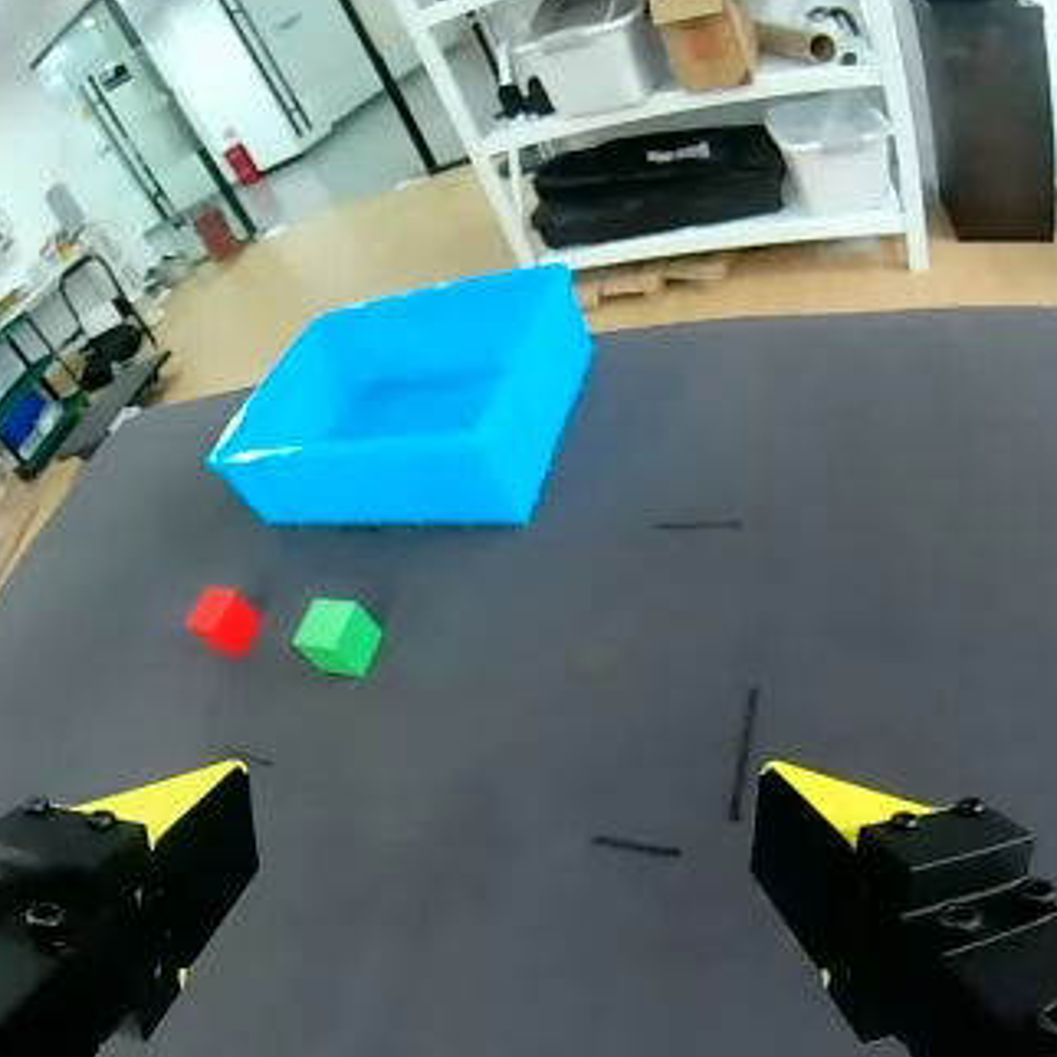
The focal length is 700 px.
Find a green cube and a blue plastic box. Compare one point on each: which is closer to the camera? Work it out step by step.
Green cube: pixel (336, 638), depth: about 35.0 cm
Blue plastic box: pixel (415, 408), depth: about 51.2 cm
Compare the depths: 35.0 < 51.2
Closer: green cube
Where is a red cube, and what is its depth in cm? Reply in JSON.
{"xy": [224, 622], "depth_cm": 40.1}
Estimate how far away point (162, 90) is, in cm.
333.4
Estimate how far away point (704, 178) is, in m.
1.639
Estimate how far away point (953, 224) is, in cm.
155.3
